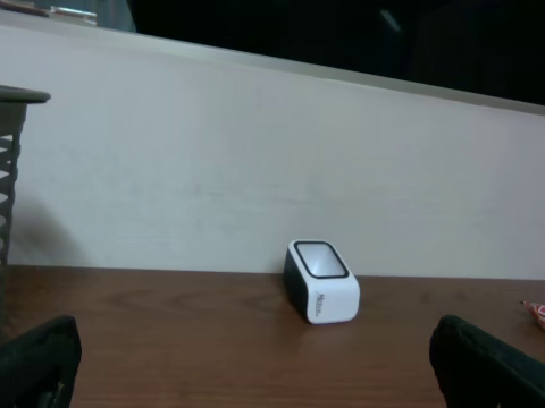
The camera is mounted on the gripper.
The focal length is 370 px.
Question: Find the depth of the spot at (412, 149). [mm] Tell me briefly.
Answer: Close to 695 mm.

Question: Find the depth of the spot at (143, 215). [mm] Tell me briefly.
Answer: Close to 604 mm.

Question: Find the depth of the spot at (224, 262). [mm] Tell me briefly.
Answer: Close to 660 mm.

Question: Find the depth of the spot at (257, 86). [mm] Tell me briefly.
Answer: Close to 596 mm.

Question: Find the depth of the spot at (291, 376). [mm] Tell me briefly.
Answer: Close to 428 mm.

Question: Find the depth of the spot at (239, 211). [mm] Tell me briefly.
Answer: Close to 642 mm.

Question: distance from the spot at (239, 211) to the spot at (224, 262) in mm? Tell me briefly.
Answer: About 98 mm, straight-line.

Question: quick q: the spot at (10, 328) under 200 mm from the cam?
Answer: No.

